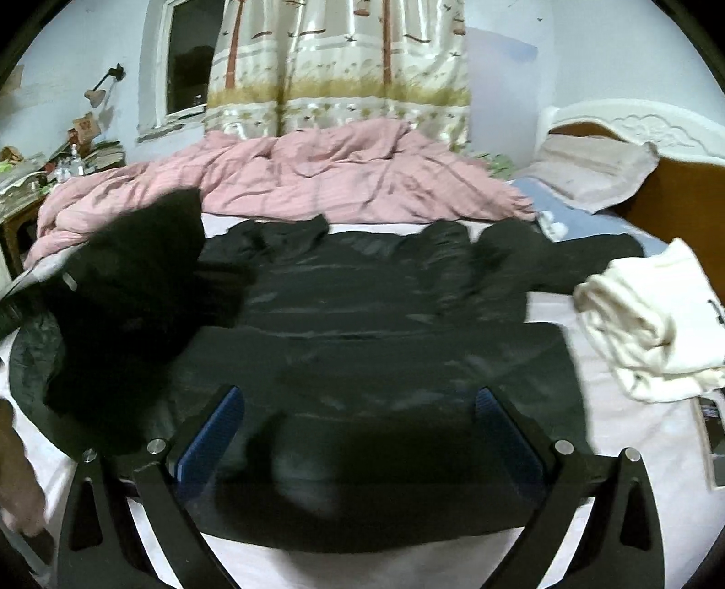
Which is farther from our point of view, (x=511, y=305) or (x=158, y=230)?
(x=511, y=305)

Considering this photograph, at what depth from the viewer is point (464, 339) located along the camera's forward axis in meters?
0.17

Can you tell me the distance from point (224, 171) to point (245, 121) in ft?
1.90

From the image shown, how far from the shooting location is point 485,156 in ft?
3.77

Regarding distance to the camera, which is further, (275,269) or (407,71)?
(407,71)

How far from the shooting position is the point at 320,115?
1.02 m

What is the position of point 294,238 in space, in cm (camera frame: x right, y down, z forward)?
(-9.7, -8.1, 39.2)

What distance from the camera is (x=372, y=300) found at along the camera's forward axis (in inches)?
11.56

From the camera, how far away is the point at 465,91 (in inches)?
38.57

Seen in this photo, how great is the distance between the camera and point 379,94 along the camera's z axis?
0.98m

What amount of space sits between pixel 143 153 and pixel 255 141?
1168mm

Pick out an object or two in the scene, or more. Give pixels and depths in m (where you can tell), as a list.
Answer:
- cluttered nightstand (23, 194)
- pillow (599, 175)
- rumpled pink quilt (343, 175): 0.567 m
- black puffer jacket (384, 317): 0.270 m
- folded cream garment (645, 326)

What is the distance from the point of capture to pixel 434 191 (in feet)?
1.81

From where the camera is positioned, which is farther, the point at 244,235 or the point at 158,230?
the point at 244,235

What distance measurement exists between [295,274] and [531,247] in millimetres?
295

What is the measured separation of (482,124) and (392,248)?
1159mm

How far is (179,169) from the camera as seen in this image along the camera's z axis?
22.35 inches

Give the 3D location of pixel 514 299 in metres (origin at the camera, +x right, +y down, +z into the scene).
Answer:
(0.153, 0.003, 0.254)
